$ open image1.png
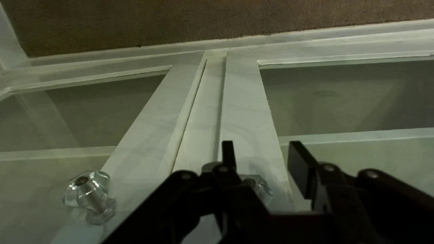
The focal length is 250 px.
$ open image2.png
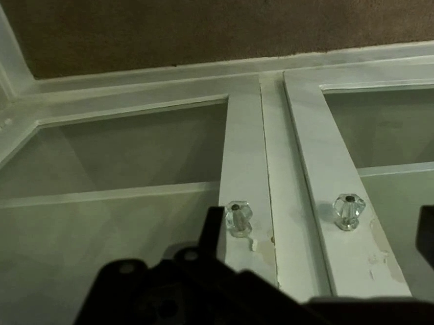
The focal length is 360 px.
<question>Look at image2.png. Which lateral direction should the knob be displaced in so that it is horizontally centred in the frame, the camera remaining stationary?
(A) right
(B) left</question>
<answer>(B) left</answer>
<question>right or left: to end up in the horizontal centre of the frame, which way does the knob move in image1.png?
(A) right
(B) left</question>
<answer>(A) right</answer>
